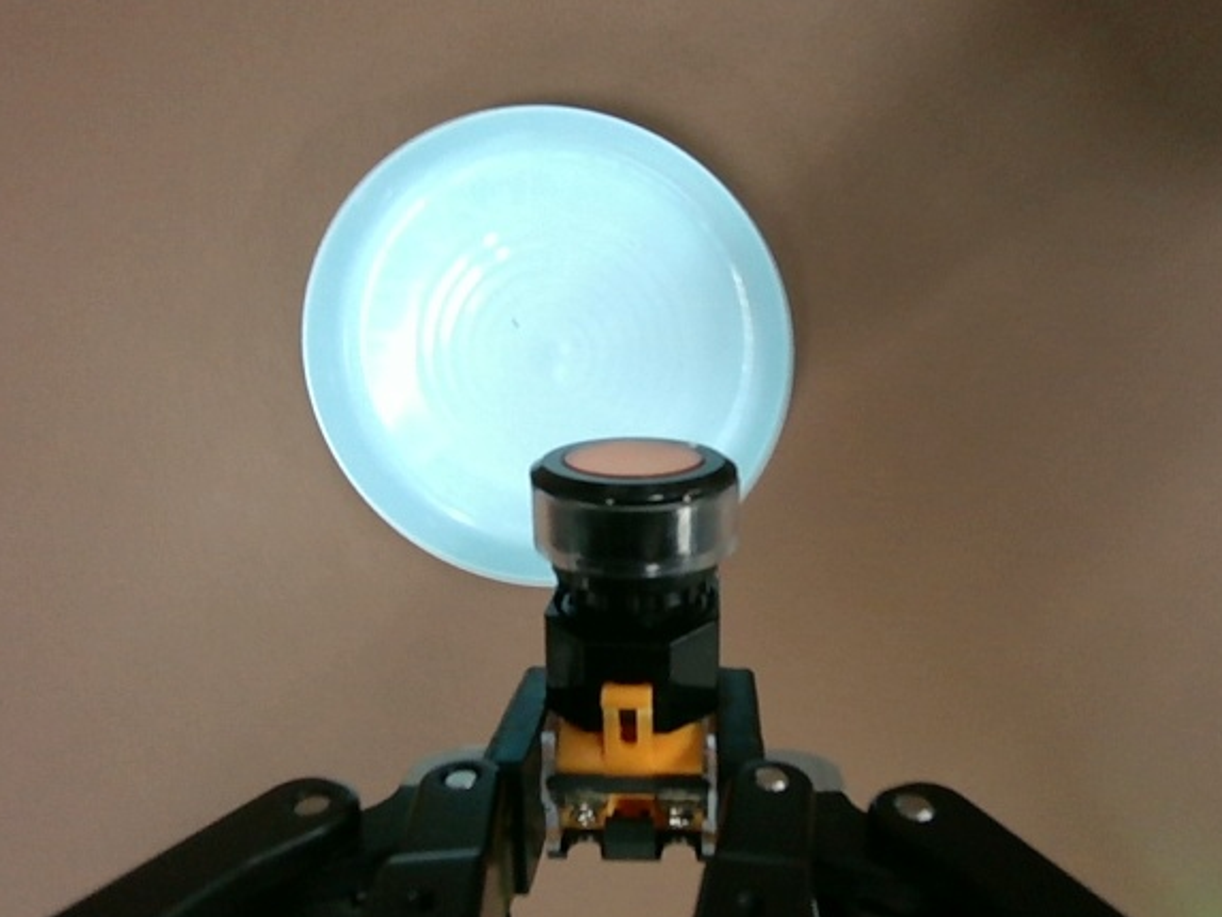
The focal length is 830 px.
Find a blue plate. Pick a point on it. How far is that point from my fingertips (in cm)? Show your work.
Where the fingertips would meet: pixel (635, 746), depth ≈ 16.4 cm
Blue plate: pixel (540, 280), depth ≈ 32.0 cm
Ahead = object depth − fingertip depth = 32.0 − 16.4 = 15.6 cm
Right of the fingertips ≈ -4.6 cm
Down from the fingertips ≈ -12.2 cm
Distance = √(ahead² + right² + down²) = √(15.6² + (-4.6)² + (-12.2)²) = 20.3 cm
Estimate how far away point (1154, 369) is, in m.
0.35
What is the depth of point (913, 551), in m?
0.37
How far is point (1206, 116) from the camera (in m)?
0.32
